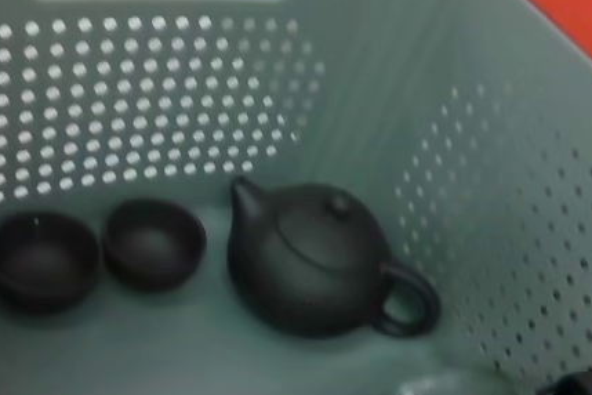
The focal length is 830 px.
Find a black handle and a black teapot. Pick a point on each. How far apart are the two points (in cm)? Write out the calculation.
Black handle: at (389, 326), depth ≈ 41.3 cm
Black teapot: at (311, 261), depth ≈ 37.8 cm
Difference across the image ≈ 5.2 cm
Depth difference = 41.3 − 37.8 = 3.5 cm
Distance = √(difference across the image² + depth difference²) = √(5.2² + 3.5²) = 6.3 cm
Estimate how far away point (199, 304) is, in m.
0.396
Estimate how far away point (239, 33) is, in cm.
35.4
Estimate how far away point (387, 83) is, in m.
0.396
